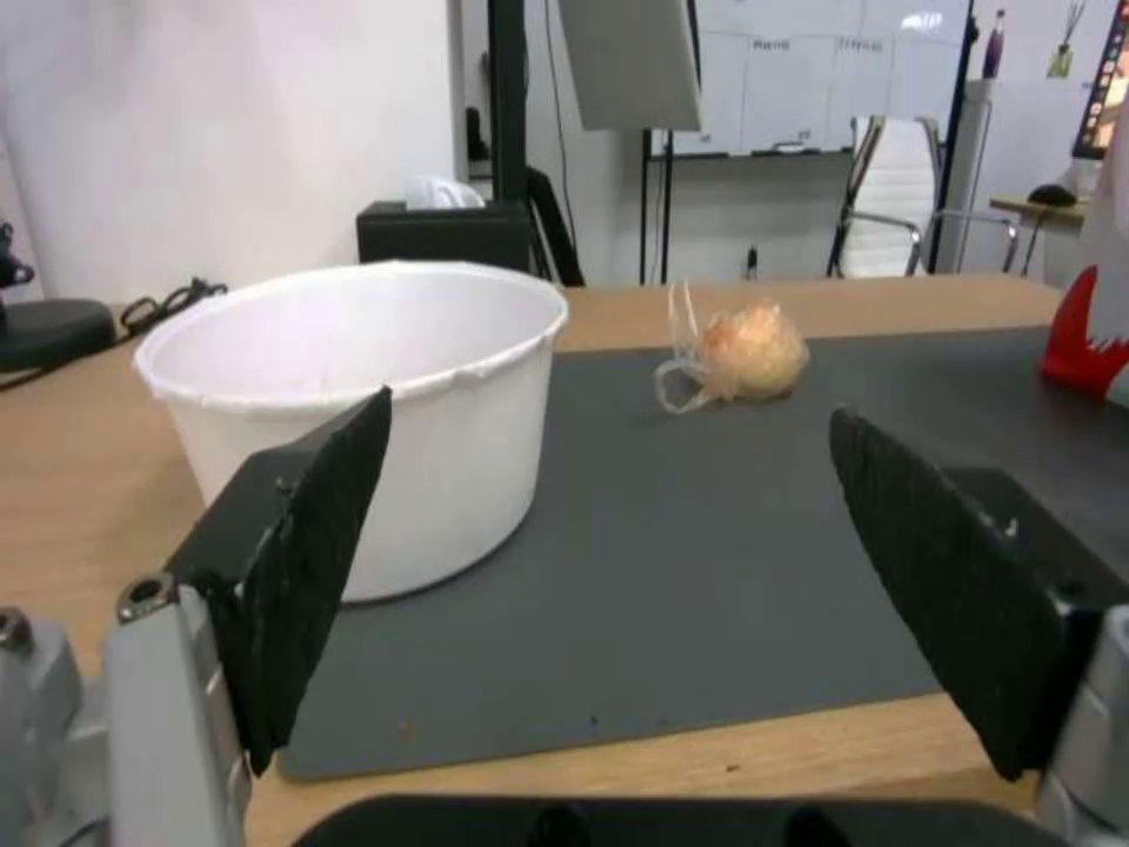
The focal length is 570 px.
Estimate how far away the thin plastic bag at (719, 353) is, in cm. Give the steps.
Real span ~ 11.8 cm
Opposite edges: (672, 346), (805, 367)
Apparent span = sqrt((805 - 672)**2 + (367 - 346)**2) = 135 px
Distance from the camera = focal length * real span / apparent span = 570 * 11.8 / 135 = 49.8 cm
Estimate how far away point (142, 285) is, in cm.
75.5
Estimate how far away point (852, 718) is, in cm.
23.4
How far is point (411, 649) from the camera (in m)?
0.26
